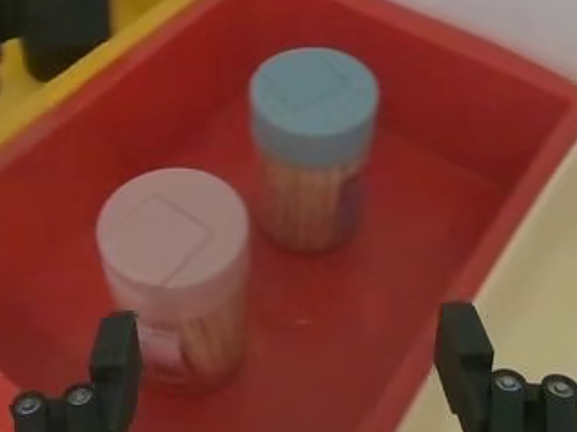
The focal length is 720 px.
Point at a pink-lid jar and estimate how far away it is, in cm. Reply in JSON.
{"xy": [175, 225], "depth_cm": 23.5}
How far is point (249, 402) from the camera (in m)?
0.28
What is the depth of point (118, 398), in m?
0.15
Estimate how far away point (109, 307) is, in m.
0.31
